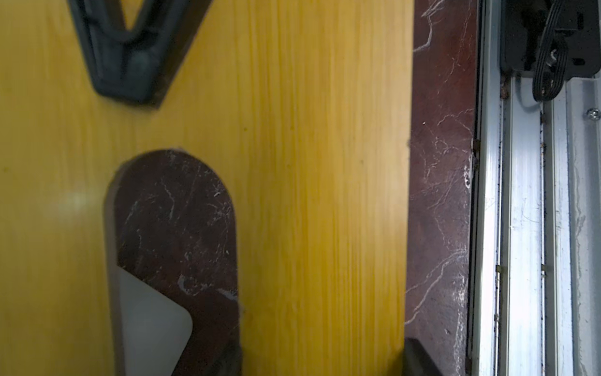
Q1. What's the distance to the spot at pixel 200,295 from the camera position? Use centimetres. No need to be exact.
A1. 27 cm

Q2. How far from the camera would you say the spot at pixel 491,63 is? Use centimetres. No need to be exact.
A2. 26 cm

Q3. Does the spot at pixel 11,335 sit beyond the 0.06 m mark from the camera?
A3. Yep

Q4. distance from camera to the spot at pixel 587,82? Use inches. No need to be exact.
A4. 9 in

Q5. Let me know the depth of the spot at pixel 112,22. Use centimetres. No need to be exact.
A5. 7 cm

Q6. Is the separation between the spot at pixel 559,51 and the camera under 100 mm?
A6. Nope

